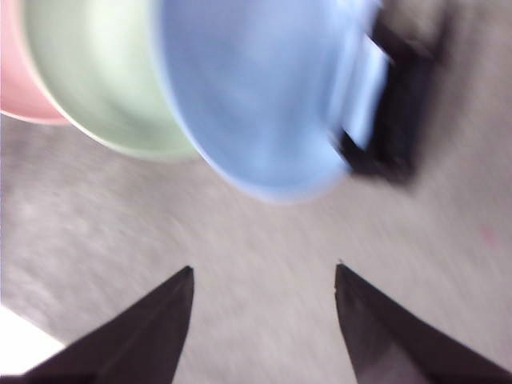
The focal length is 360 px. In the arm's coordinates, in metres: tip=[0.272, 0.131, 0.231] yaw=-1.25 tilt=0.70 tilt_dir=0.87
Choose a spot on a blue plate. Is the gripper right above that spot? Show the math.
Blue plate: pixel (266, 78)
Going straight down, the gripper lands at: (357, 273)
Offset right in the picture: about -0.049 m
Offset up in the picture: about 0.145 m
Picture right, in the arm's axes = (cos(yaw), sin(yaw)) = (cos(-1.25), sin(-1.25)) = (0.315, -0.949)
Picture up, in the arm's axes = (-sin(yaw), cos(yaw)) = (0.949, 0.315)
Move = offset right * picture right + offset up * picture up = -0.049 * (0.315, -0.949) + 0.145 * (0.949, 0.315) = (0.122, 0.092) m
Target = tip + move = (0.272, 0.131) + (0.122, 0.092) = (0.394, 0.223) m
Length of the move = sqrt(0.122^2 + 0.092^2) = 0.153 m
Lined up (within 0.02 m)? 0.153 >= 0.02, so no
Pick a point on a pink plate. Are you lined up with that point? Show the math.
Pink plate: pixel (22, 100)
Going straight down, the gripper lands at: (357, 273)
Offset right in the picture: about -0.310 m
Offset up in the picture: about 0.167 m
Picture right, in the arm's axes = (cos(yaw), sin(yaw)) = (cos(-1.25), sin(-1.25)) = (0.315, -0.949)
Picture up, in the arm's axes = (-sin(yaw), cos(yaw)) = (0.949, 0.315)
Move = offset right * picture right + offset up * picture up = -0.310 * (0.315, -0.949) + 0.167 * (0.949, 0.315) = (0.061, 0.347) m
Target = tip + move = (0.272, 0.131) + (0.061, 0.347) = (0.333, 0.478) m
Length of the move = sqrt(0.061^2 + 0.347^2) = 0.352 m
Lined up (within 0.02 m)? 0.352 >= 0.02, so no
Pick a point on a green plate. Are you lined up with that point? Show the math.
Green plate: pixel (88, 46)
Going straight down, the gripper lands at: (357, 273)
Offset right in the picture: about -0.195 m
Offset up in the picture: about 0.185 m
Picture right, in the arm's axes = (cos(yaw), sin(yaw)) = (cos(-1.25), sin(-1.25)) = (0.315, -0.949)
Picture up, in the arm's axes = (-sin(yaw), cos(yaw)) = (0.949, 0.315)
Move = offset right * picture right + offset up * picture up = -0.195 * (0.315, -0.949) + 0.185 * (0.949, 0.315) = (0.114, 0.243) m
Target = tip + move = (0.272, 0.131) + (0.114, 0.243) = (0.386, 0.374) m
Length of the move = sqrt(0.114^2 + 0.243^2) = 0.268 m
Lined up (within 0.02 m)? 0.268 >= 0.02, so no
